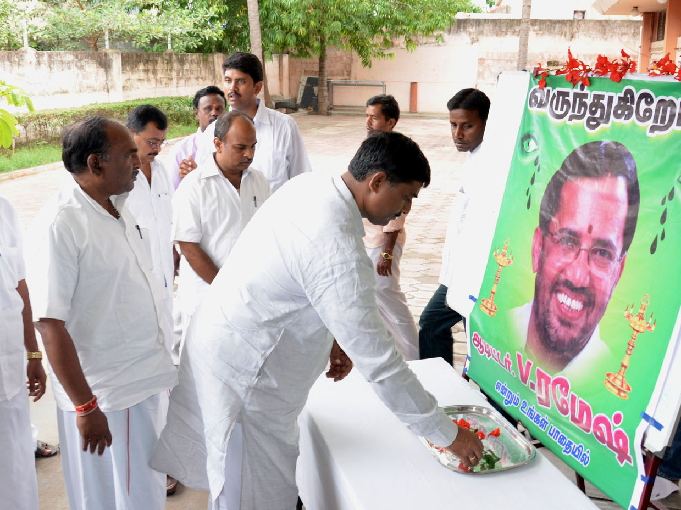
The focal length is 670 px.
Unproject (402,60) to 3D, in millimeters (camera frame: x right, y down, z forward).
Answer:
(2308, -7243, 25118)

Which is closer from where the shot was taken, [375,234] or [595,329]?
[595,329]

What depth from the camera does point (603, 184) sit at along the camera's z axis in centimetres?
230

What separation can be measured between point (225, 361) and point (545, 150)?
1.48 meters

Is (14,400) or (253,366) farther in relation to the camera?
(14,400)

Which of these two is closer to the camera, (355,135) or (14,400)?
(14,400)

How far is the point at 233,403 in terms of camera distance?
2048 mm

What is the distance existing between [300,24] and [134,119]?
1667cm

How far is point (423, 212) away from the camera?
9566mm

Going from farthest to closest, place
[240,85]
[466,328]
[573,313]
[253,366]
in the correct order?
[240,85], [466,328], [573,313], [253,366]

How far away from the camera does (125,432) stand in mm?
2278

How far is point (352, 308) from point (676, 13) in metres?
8.85

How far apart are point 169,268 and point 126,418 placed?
56.6 inches

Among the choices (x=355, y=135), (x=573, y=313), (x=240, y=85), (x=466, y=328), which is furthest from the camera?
(x=355, y=135)

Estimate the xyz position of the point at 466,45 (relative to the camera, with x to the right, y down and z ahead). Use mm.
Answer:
(4556, -7606, 24494)

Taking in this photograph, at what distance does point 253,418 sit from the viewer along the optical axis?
2.08 metres

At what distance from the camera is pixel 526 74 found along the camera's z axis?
2.80 meters

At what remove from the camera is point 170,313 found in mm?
3484

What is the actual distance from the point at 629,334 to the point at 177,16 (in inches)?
682

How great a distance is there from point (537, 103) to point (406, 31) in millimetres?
19336

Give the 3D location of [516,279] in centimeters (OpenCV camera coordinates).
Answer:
(70, 10, 269)

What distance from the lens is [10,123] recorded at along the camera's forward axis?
426 cm

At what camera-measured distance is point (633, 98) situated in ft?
7.34
